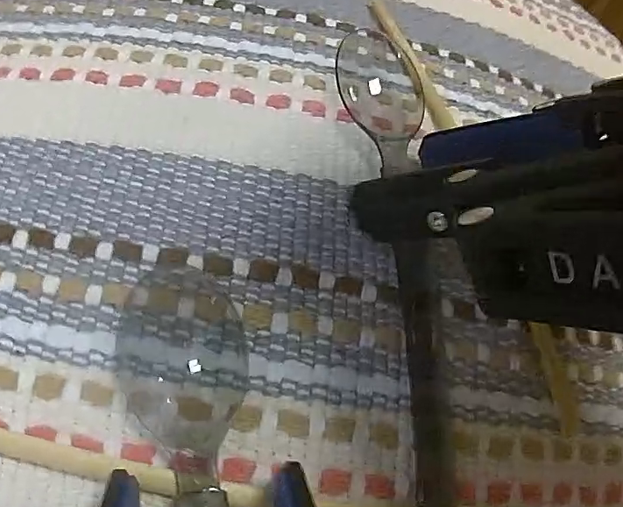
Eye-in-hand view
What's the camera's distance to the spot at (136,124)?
16.8 cm
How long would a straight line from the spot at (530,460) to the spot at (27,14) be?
24.7 cm
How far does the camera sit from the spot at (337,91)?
19.7 cm
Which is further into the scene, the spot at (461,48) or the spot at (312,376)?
The spot at (461,48)
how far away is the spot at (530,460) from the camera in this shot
14.6 cm
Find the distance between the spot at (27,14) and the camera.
18.7 cm
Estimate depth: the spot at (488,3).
27.0 cm
